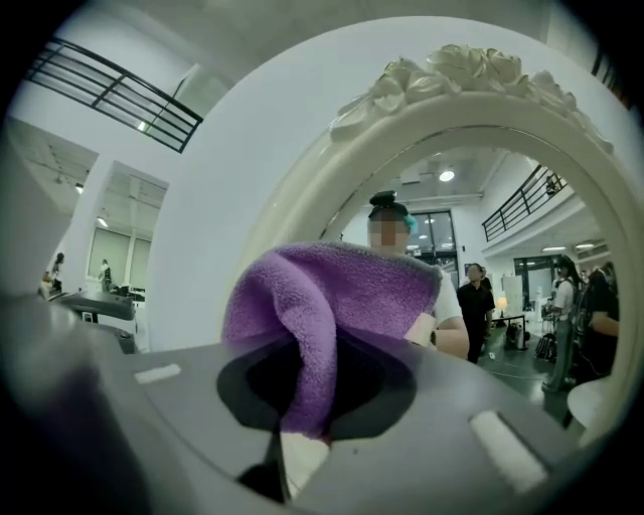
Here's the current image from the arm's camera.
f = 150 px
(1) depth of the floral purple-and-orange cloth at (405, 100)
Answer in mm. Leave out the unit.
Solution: Not visible
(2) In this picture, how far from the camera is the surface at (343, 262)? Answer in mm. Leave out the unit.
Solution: 99
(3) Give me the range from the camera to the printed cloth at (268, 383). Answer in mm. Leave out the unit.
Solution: Not found
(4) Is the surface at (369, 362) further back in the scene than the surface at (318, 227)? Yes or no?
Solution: No
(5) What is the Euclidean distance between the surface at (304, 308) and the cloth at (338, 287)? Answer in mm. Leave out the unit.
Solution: 26
